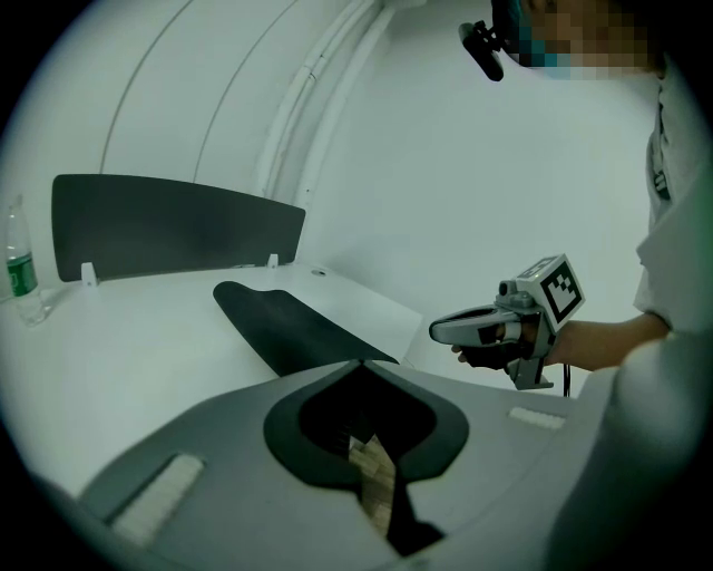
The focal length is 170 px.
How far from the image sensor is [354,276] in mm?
804

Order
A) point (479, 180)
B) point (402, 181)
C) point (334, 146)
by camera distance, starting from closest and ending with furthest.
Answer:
point (479, 180) → point (402, 181) → point (334, 146)

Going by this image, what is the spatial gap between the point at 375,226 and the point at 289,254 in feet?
1.298

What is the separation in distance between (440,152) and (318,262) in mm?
785

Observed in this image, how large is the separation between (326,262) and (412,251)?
44.4 centimetres

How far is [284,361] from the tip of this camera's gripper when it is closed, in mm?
175

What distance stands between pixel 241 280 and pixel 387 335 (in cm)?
46.1

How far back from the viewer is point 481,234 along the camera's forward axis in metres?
0.532

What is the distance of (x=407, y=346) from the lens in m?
0.416

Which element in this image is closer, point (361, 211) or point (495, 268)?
point (495, 268)

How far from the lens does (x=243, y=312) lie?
26.9cm

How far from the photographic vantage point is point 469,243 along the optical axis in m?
0.558

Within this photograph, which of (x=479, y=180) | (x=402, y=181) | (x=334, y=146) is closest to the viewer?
(x=479, y=180)

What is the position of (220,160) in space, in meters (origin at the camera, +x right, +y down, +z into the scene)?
(-0.457, -0.407, 0.387)

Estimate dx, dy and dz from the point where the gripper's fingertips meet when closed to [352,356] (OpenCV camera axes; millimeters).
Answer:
(-19, 94, 210)

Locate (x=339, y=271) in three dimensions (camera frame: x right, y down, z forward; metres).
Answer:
(-0.095, -0.058, 0.844)

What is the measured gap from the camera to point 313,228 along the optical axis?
85.2cm

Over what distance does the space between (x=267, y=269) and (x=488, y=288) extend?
84.6 centimetres

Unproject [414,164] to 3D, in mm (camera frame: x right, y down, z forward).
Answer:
(237, -494, 596)

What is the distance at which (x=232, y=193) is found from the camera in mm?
386

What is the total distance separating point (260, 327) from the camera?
0.830ft

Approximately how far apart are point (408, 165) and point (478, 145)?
30.5 cm

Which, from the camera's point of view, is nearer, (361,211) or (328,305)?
(328,305)

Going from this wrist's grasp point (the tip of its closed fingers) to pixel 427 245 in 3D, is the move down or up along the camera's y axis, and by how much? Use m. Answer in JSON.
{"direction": "up", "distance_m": 0.201}

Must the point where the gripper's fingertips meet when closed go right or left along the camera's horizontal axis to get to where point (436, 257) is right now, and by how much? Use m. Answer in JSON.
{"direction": "right", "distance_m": 0.299}

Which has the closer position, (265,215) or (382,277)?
(265,215)

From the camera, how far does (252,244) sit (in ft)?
1.707
